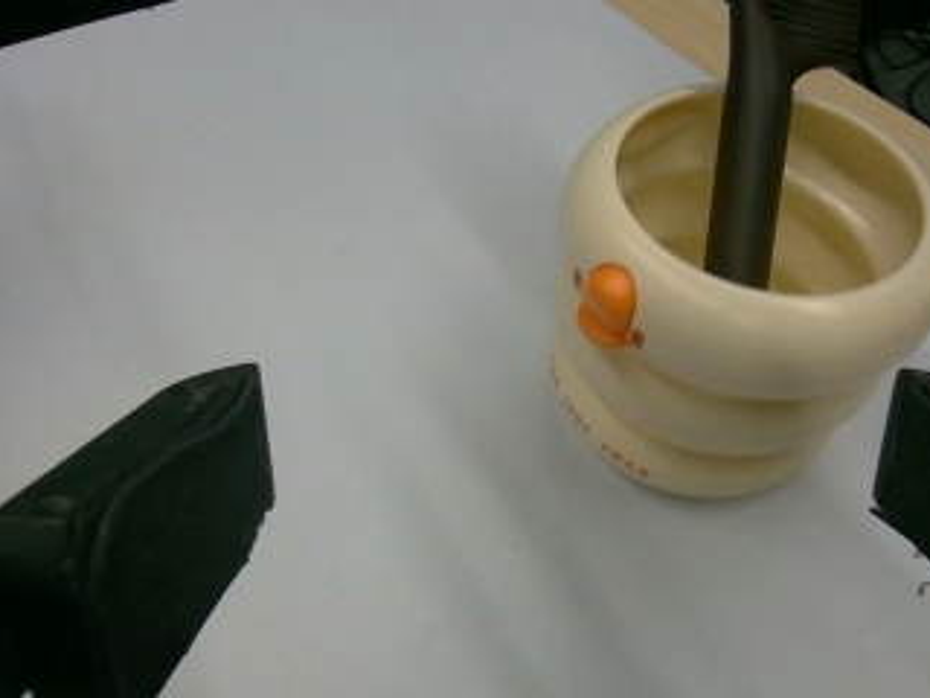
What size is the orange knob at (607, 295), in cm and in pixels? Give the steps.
Actual size ≈ 2.0 cm
Endpoints: (607, 266), (607, 344)
Size in the image = 344 − 266 = 78 px
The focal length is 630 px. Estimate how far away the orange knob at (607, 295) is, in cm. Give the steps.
Depth = focal length × actual size / size in the image = 630 × 2.0 / 78 = 16.2 cm
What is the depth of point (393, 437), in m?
0.228
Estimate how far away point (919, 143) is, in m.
0.349
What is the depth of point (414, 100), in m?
0.342
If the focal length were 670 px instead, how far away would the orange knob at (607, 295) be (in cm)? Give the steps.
Depth = focal length × actual size / size in the image = 670 × 2.0 / 78 = 17.2 cm
